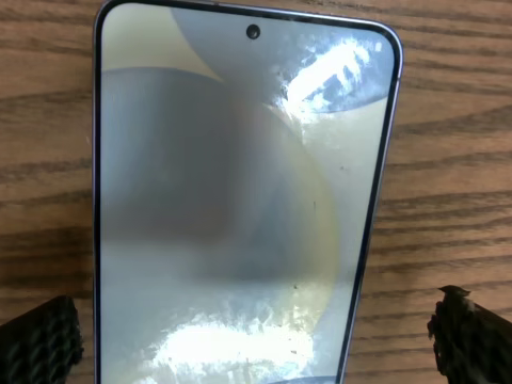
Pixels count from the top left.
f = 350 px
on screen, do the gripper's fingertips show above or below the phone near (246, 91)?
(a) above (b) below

(b)

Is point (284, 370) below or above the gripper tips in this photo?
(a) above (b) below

(b)

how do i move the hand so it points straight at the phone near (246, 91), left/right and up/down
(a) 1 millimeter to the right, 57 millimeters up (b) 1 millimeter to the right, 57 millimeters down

(a)

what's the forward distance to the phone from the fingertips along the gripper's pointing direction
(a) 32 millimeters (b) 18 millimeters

(b)

